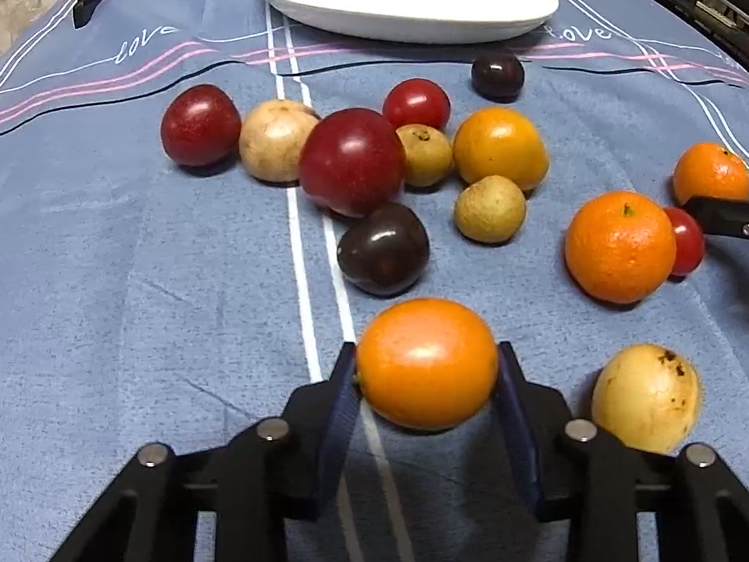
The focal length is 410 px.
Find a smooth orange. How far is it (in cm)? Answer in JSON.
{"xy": [426, 363], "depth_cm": 9.7}
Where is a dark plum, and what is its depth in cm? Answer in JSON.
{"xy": [383, 248], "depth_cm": 13.0}
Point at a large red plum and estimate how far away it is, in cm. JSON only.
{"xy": [352, 160], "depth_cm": 13.6}
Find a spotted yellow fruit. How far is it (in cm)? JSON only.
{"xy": [646, 397], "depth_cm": 9.6}
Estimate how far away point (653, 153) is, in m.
0.216
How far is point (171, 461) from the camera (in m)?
0.062
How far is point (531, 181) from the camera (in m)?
0.170
